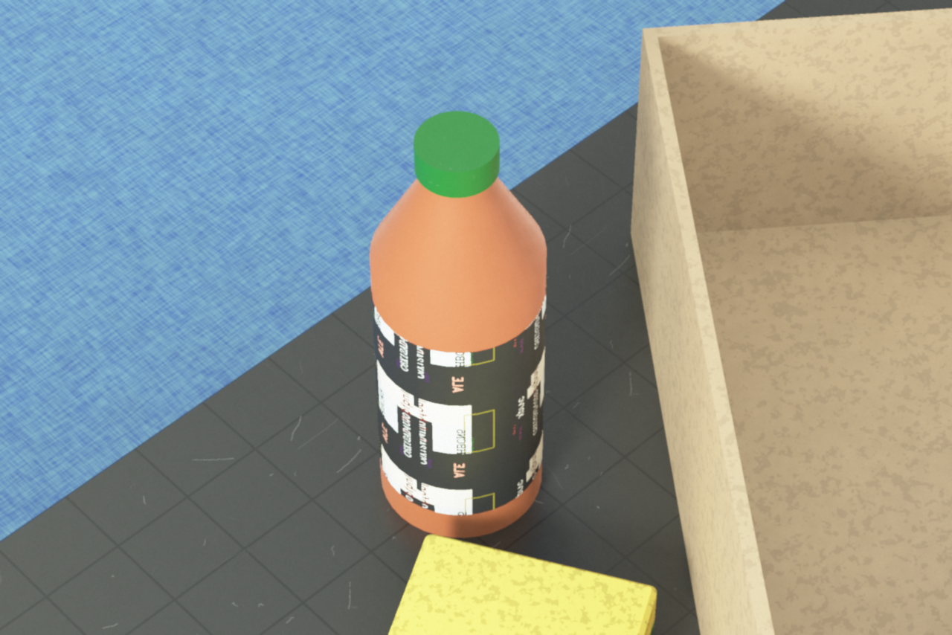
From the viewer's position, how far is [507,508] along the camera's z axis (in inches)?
41.37

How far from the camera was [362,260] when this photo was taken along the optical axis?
80.49 inches

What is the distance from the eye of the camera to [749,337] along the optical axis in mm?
1119

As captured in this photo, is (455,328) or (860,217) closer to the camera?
(455,328)

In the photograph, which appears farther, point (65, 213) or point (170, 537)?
point (65, 213)

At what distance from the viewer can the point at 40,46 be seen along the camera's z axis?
2.20m

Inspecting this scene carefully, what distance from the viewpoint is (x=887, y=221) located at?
1.16 meters

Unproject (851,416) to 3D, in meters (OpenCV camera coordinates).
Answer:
(0.152, 0.040, 1.091)

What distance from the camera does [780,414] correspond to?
3.583 ft

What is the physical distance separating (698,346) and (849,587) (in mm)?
128

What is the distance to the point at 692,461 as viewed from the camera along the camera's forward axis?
3.322 feet

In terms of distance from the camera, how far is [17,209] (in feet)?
6.83

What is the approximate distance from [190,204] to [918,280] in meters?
1.03

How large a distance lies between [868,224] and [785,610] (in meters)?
0.21

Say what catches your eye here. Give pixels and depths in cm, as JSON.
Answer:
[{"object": "bottle", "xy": [459, 337], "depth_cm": 96.5}]

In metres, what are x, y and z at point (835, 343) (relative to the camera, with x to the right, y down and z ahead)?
(0.149, 0.011, 1.117)

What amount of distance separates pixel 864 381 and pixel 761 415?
47 mm

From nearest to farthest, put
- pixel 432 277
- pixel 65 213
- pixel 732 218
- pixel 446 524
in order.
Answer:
pixel 432 277
pixel 446 524
pixel 732 218
pixel 65 213
